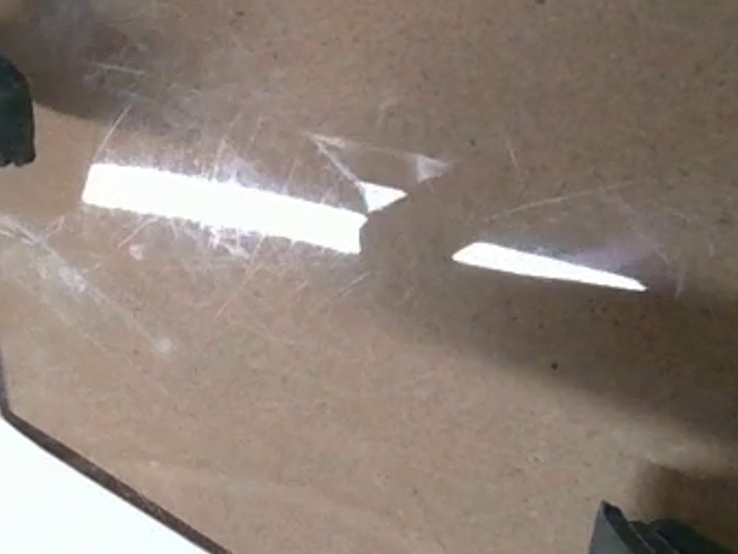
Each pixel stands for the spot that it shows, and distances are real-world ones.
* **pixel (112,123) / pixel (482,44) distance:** 2.4 inches
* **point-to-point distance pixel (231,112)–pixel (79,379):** 2.7 inches
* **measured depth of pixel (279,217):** 4.4 inches
